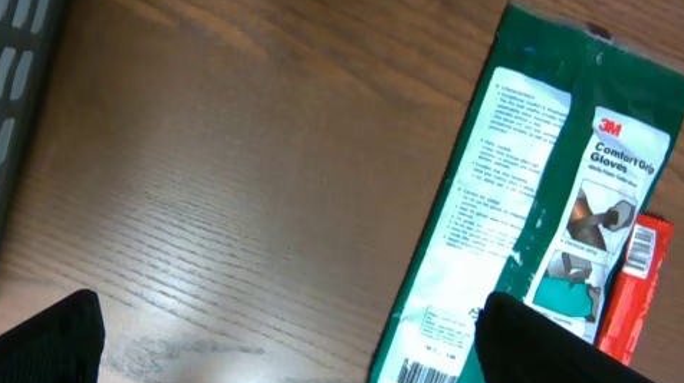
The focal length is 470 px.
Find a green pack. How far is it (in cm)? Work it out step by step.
Location: (578, 108)
Edge pixels: (434, 201), (613, 269)
Size in pixels = sqrt((613 - 434)^2 + (269 - 201)^2) = 191 px
Real size ≈ 12.3 cm
Distance = focal length * real size / size in pixels = 470 * 12.3 / 191 = 30.3 cm
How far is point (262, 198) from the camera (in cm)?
30.0
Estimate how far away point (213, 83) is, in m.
0.292
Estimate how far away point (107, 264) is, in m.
0.300
